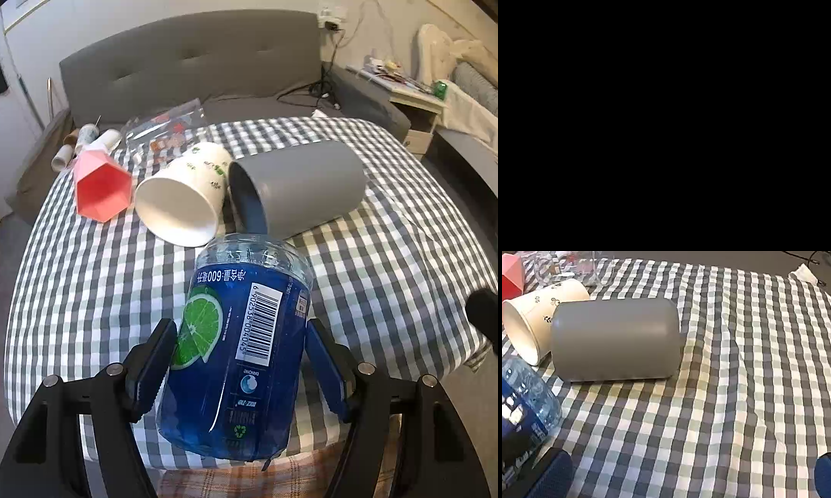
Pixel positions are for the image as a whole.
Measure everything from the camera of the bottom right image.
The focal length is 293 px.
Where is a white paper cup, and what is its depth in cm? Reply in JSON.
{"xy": [539, 322], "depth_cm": 23.4}
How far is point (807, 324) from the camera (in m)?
0.33
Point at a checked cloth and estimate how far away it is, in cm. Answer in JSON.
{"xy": [742, 404], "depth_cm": 24.2}
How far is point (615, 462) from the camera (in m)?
0.21
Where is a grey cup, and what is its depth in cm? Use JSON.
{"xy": [615, 340], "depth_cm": 21.8}
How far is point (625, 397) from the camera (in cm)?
24.7
